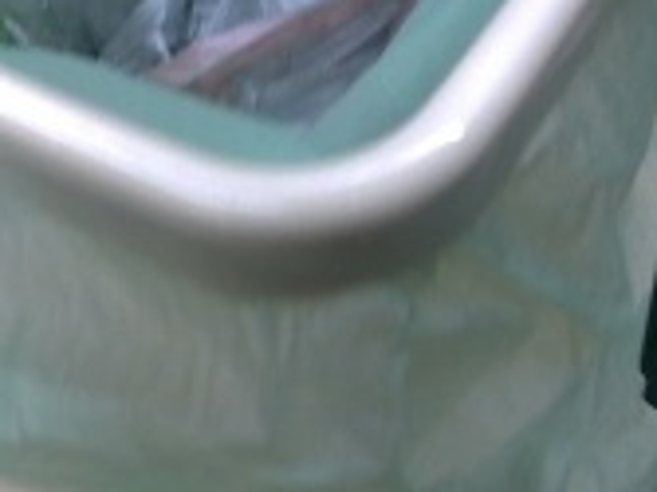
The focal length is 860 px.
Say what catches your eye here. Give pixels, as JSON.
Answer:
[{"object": "bag", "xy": [474, 297]}]

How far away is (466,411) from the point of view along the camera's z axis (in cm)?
21.5

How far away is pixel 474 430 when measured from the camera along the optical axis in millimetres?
215

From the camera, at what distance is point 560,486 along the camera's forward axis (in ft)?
0.707

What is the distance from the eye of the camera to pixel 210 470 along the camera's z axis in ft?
0.713

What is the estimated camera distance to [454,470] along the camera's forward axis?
214 mm
